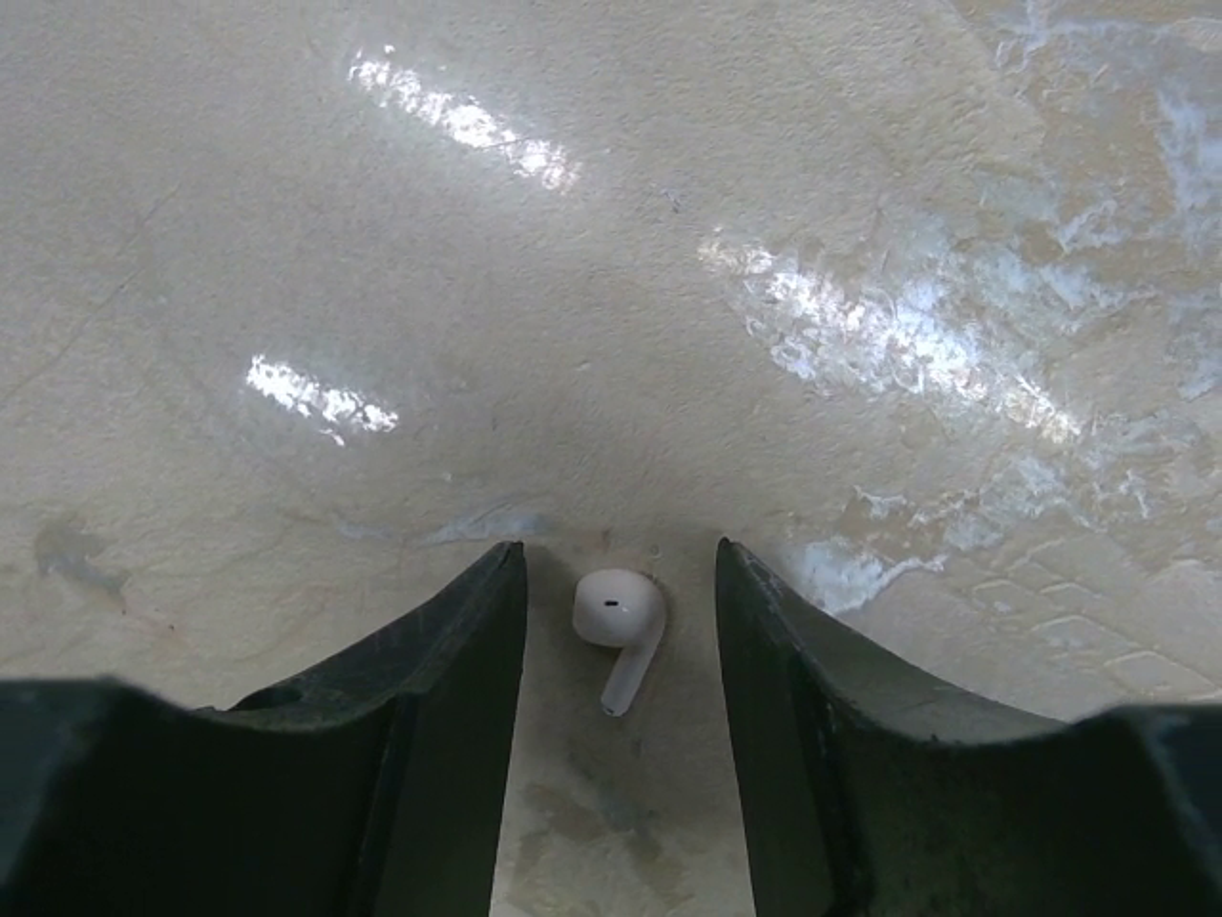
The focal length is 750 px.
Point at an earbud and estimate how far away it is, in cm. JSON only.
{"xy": [617, 606], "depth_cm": 15.2}
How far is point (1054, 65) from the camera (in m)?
0.135
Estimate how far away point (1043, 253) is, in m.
0.139
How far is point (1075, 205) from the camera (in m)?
0.138
